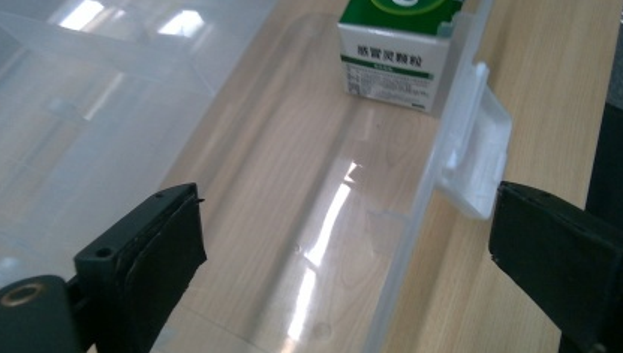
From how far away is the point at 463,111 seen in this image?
0.166 meters

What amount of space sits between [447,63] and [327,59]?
128 mm

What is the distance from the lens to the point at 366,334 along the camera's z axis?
21.6 cm

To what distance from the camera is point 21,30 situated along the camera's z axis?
1.361 feet

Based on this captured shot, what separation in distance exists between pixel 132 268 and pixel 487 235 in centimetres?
22.5

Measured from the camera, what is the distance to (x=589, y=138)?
0.235m

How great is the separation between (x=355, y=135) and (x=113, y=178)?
23.1cm

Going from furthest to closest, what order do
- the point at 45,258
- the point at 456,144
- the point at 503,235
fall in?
1. the point at 45,258
2. the point at 456,144
3. the point at 503,235

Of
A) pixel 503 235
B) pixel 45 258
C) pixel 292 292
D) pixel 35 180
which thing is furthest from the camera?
pixel 35 180

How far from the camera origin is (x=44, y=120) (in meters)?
0.354

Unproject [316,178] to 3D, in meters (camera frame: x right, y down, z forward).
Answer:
(0.004, 0.002, 0.268)

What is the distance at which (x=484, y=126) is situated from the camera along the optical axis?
0.644 feet

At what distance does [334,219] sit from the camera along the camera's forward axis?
25.2 centimetres

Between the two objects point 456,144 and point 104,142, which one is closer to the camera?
point 456,144

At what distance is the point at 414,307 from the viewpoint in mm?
216

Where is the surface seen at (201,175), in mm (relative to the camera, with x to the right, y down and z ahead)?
(-99, -1, 291)

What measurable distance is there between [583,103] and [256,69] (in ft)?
0.923

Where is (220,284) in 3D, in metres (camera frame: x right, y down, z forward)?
(-0.069, 0.083, 0.247)

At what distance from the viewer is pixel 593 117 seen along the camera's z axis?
0.241 m

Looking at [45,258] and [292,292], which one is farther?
[45,258]

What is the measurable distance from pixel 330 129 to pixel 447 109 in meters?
0.132

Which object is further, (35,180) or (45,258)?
(35,180)

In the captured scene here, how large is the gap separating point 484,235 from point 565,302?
0.550 feet
